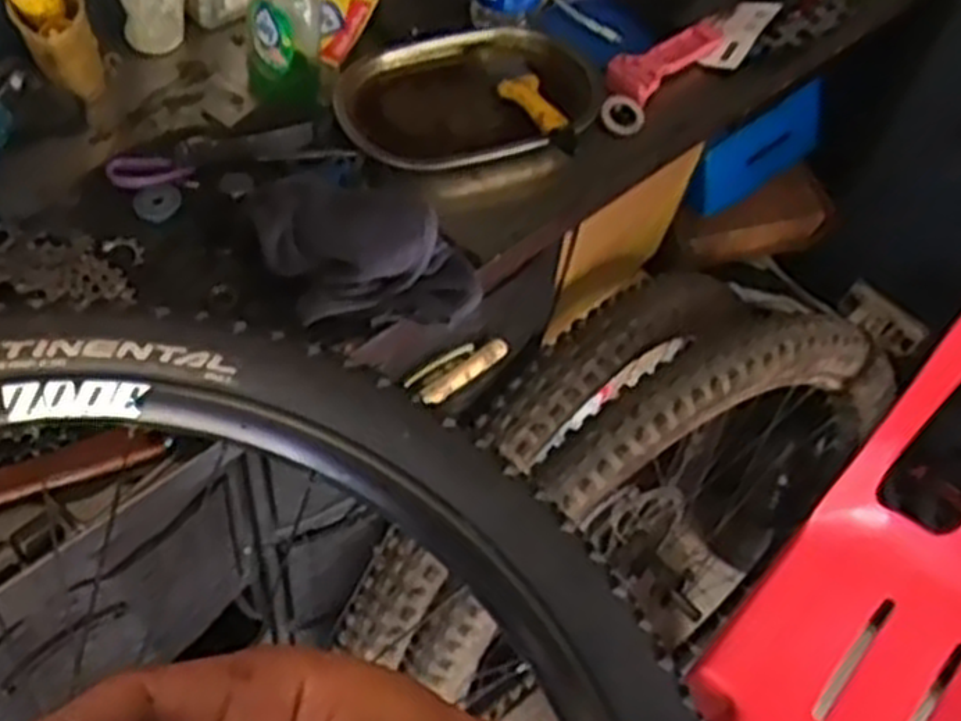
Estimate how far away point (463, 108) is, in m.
0.881
